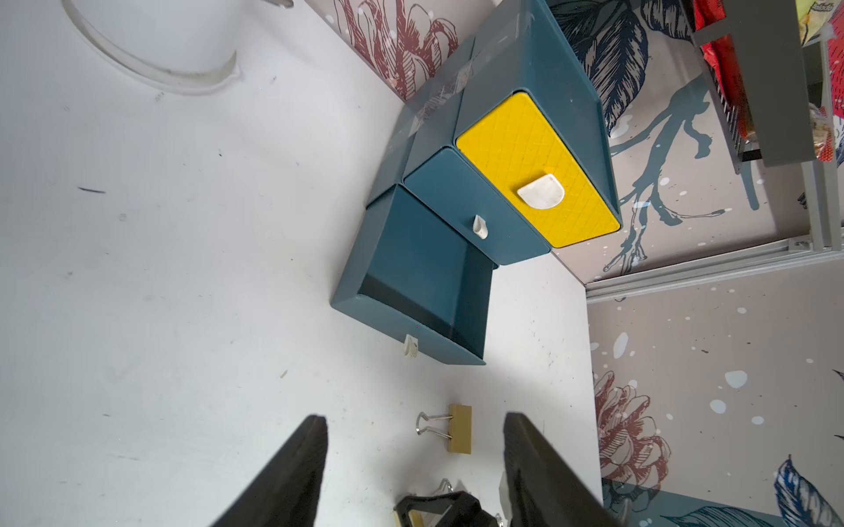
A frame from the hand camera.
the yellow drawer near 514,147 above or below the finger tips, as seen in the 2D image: above
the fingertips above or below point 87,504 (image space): above
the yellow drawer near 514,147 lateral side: right
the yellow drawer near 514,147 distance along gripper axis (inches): 8.0
